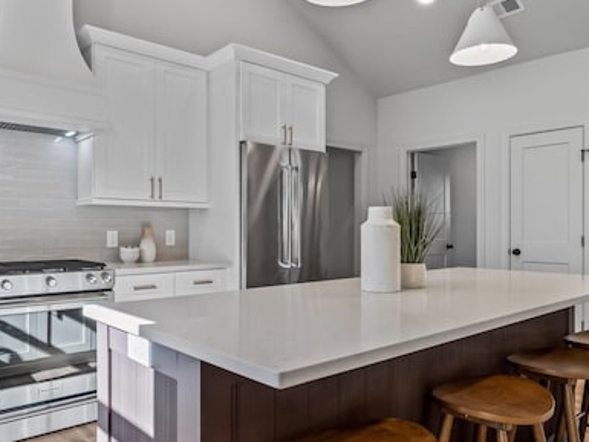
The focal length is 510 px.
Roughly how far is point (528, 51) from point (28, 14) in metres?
4.11

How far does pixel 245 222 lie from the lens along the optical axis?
3.79 metres

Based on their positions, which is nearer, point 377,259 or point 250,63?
point 377,259

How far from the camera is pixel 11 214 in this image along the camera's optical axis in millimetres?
3314

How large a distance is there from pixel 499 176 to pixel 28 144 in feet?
13.7

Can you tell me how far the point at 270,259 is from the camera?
394 centimetres

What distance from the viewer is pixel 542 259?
191 inches

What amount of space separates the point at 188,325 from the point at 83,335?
2.05 m

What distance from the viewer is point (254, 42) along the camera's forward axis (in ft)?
15.9

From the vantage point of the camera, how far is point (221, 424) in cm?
116

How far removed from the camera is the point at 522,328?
236 cm

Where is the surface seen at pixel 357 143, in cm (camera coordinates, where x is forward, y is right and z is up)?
(582, 69, 86)

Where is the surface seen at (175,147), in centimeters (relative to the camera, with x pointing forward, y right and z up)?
(382, -90, 55)

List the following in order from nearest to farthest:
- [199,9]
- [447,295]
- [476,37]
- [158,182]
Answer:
[447,295], [476,37], [158,182], [199,9]

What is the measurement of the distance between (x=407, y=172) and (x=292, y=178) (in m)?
2.20

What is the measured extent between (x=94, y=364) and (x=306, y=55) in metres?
3.66

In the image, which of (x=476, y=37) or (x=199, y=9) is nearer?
(x=476, y=37)

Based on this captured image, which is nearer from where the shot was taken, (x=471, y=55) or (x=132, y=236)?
(x=471, y=55)

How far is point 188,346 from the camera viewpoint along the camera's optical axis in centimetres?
107

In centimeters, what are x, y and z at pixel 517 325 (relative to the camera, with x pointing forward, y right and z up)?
(231, 98, -46)

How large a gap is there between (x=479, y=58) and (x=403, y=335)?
6.96 ft

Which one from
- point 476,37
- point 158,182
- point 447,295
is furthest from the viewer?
point 158,182

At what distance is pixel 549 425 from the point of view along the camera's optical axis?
2.58 meters
